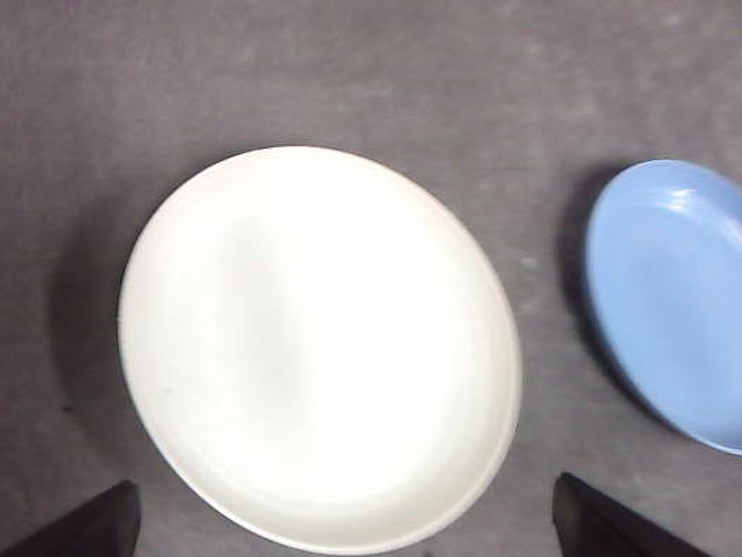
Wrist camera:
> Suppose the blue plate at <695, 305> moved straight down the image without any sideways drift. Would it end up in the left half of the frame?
no
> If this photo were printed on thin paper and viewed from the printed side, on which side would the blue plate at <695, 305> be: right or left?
right
